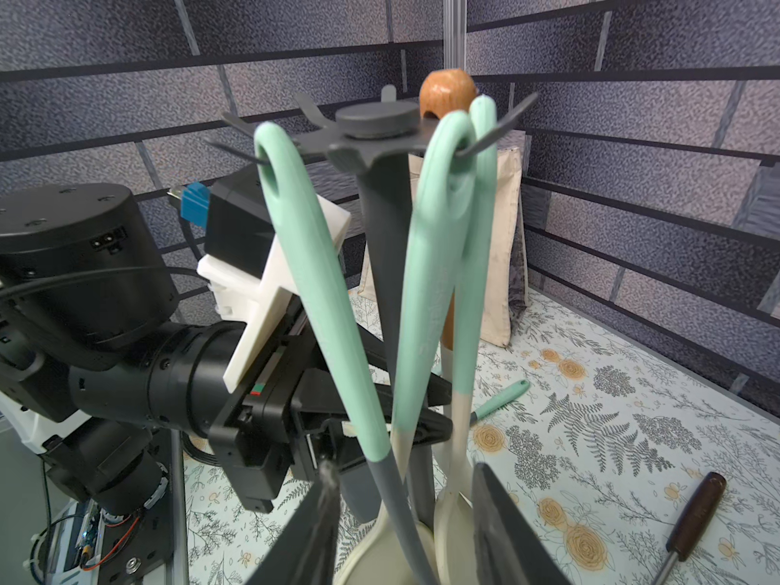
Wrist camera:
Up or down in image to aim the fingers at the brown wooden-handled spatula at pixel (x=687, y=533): down
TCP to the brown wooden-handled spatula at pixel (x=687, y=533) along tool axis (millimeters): 141
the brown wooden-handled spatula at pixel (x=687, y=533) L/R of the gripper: right
